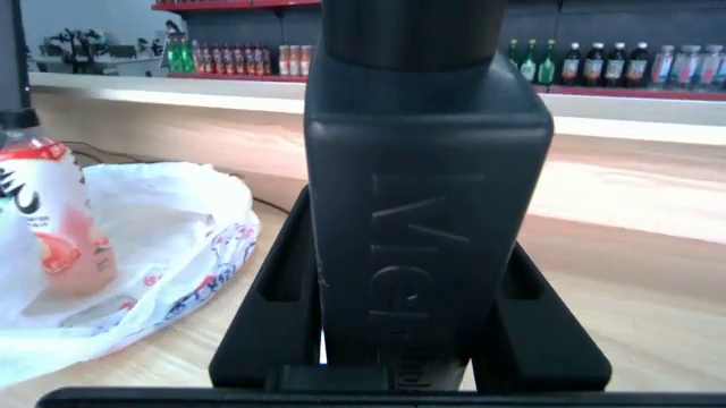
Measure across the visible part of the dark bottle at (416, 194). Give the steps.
Actual size ≈ 3.4 cm
Opposite edges: (311, 194), (531, 194)
Apparent size = 531 - 311 = 220 px
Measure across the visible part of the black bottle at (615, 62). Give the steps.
Actual size ≈ 19.1 cm
Opposite edges: (611, 87), (619, 42)
Apparent size = √((619 - 611)² + (87 - 42)²) = 46 px
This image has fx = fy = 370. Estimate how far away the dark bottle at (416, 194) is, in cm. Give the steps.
Depth = focal length · actual size / apparent size = 370 · 3.4 / 220 = 5.7 cm
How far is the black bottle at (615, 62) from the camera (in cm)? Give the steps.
Depth = focal length · actual size / apparent size = 370 · 19.1 / 46 = 153.6 cm
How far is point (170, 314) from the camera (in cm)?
37.5
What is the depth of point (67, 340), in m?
0.316
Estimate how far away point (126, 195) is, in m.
0.535
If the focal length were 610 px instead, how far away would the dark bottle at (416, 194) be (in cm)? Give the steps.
Depth = focal length · actual size / apparent size = 610 · 3.4 / 220 = 9.4 cm
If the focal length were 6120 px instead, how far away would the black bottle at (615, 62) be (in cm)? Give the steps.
Depth = focal length · actual size / apparent size = 6120 · 19.1 / 46 = 2541.1 cm
